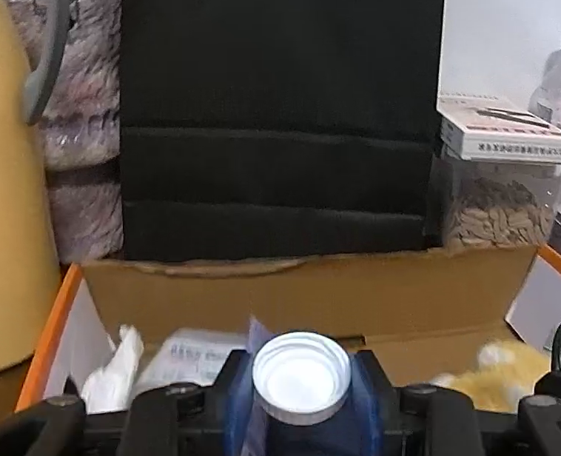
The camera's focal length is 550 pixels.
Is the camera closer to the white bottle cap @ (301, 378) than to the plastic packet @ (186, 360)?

yes

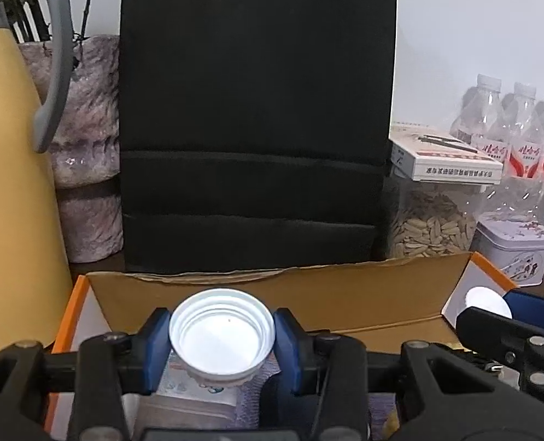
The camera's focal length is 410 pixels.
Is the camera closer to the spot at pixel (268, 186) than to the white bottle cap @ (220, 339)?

no

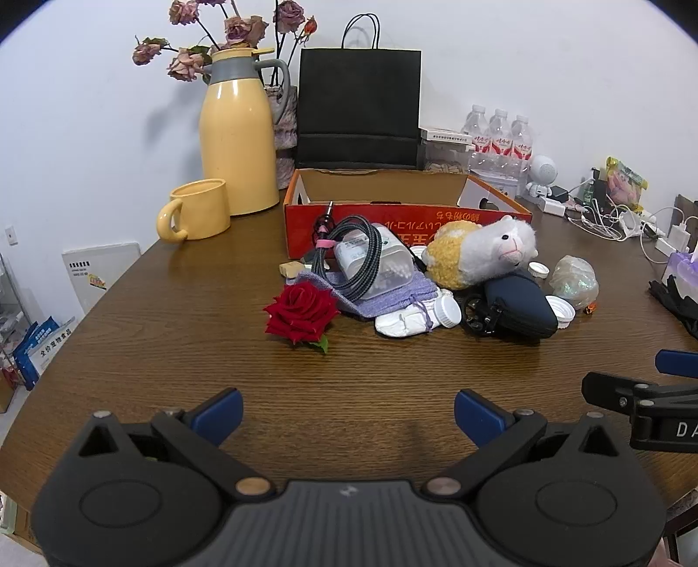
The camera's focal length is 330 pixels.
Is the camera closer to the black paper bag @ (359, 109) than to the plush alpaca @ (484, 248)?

no

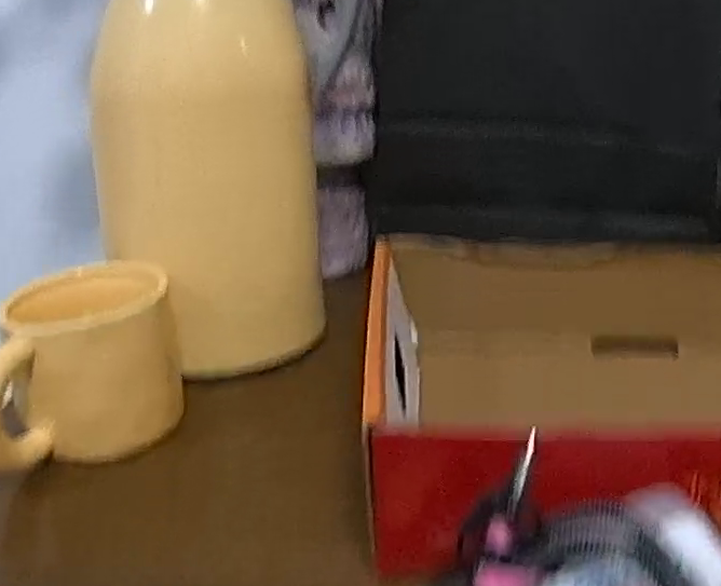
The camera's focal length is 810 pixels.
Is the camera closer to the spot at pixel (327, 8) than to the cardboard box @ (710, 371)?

no

